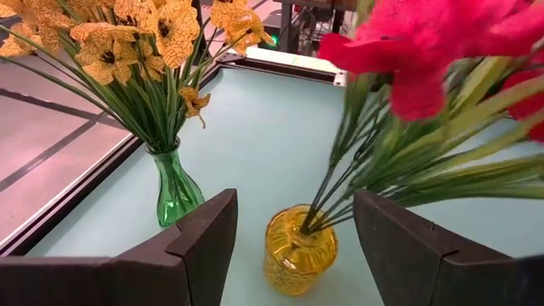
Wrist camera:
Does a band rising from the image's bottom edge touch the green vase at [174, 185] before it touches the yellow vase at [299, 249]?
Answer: No.
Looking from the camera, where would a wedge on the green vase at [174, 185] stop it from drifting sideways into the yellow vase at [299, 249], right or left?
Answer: Right.
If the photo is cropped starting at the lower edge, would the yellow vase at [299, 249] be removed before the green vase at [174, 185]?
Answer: Yes.
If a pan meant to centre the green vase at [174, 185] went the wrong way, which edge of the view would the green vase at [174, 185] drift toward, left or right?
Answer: Left.
